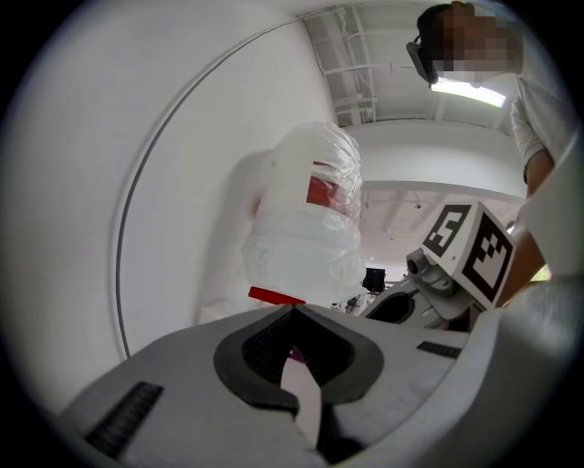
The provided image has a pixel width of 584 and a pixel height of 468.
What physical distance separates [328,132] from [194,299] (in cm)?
46.1

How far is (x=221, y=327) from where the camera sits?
65 millimetres

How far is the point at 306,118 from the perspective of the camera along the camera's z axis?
652mm

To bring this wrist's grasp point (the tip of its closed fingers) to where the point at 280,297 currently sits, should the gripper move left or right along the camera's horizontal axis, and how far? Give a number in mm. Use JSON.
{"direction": "left", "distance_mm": 28}

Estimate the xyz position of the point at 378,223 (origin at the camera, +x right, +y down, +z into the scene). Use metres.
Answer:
(3.600, -0.451, 5.249)

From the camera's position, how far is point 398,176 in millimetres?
1429

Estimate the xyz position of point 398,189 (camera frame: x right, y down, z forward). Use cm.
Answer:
(143.7, -60.7, 155.8)

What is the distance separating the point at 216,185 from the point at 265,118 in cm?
29.6

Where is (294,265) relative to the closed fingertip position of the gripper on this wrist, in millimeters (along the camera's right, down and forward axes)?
(-5, -2, 111)

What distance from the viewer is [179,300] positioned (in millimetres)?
185

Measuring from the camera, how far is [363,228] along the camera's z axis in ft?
20.19

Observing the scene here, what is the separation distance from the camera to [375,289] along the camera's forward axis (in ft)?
7.79

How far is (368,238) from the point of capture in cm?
650.5

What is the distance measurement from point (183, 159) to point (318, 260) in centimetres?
29.0

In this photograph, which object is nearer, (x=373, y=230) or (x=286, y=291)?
(x=286, y=291)

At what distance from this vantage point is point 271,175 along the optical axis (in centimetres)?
31.5

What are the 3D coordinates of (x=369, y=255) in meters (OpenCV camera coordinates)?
(4.116, 1.149, 6.823)

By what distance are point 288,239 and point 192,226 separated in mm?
174

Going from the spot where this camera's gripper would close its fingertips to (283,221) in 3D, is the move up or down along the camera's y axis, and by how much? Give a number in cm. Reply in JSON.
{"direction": "up", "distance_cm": 7.5}

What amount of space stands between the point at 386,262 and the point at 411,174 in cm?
679.6

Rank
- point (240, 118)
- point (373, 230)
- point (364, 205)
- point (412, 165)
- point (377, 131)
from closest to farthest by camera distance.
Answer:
point (240, 118) → point (412, 165) → point (377, 131) → point (364, 205) → point (373, 230)

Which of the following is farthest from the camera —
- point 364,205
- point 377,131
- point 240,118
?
point 364,205

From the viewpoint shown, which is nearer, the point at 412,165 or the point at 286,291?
the point at 286,291

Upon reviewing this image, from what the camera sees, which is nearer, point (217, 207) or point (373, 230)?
point (217, 207)

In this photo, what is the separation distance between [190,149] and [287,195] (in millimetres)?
202

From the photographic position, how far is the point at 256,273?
0.23 meters

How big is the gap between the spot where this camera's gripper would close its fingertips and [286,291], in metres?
0.12
